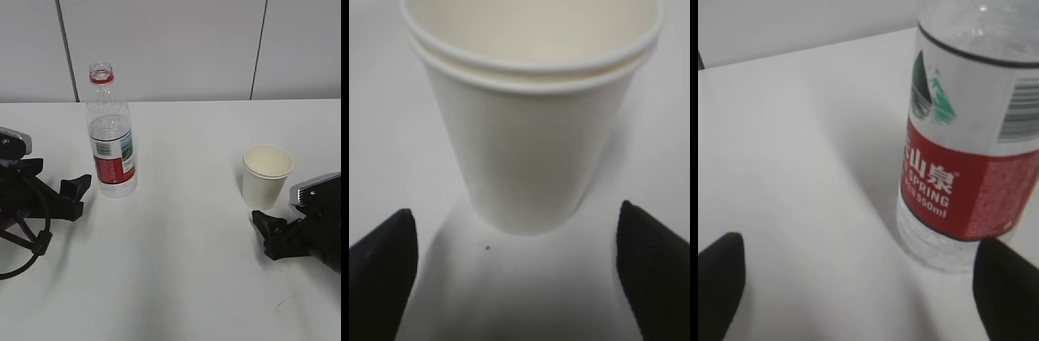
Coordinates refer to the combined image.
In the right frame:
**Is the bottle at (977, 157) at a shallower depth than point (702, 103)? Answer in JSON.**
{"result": true}

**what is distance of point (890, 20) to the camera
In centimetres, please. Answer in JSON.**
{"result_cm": 41.1}

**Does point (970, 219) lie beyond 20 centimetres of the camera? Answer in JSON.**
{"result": false}

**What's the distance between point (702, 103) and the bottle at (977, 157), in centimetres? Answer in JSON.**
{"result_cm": 26.5}

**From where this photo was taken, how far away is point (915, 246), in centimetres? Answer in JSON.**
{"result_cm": 18.3}

